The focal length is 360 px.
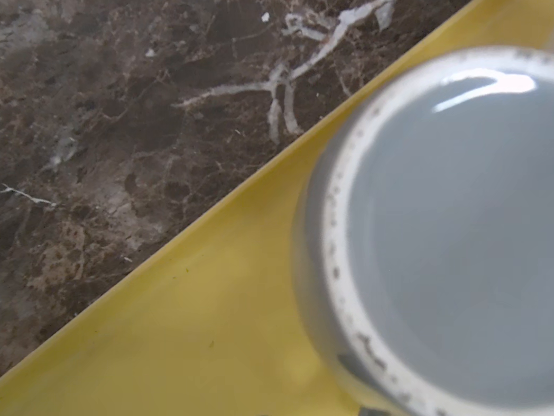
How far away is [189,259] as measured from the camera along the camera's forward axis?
0.520 feet

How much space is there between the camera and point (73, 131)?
0.616 feet

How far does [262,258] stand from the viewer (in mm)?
154

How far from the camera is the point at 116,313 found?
6.23 inches

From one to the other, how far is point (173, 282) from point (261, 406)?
5.9cm

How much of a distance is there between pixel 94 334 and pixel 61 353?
12 mm

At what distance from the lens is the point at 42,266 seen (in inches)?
7.05

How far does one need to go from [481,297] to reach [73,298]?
17.3 centimetres

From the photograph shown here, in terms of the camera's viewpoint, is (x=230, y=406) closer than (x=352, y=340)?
No

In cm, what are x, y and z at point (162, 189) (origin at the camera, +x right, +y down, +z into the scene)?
(-4.7, -0.7, 17.4)

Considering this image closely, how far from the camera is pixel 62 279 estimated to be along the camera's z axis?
0.176 metres

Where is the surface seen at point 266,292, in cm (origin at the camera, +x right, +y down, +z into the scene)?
(-0.3, 3.3, 15.1)

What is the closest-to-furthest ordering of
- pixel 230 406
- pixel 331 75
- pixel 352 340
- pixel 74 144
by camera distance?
pixel 352 340 → pixel 230 406 → pixel 331 75 → pixel 74 144

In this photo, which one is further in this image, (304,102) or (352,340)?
(304,102)

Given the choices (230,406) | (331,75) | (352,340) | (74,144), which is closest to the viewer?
(352,340)

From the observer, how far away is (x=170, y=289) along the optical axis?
0.160m

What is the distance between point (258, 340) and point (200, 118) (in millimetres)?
95

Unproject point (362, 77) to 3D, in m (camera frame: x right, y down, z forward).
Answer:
(0.040, -0.055, 0.163)

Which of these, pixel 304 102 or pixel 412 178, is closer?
pixel 412 178

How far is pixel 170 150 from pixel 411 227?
0.146 m

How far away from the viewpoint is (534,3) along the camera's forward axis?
14.1 cm

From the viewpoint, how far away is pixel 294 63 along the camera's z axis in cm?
17.1

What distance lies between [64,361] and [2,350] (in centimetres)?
3.3
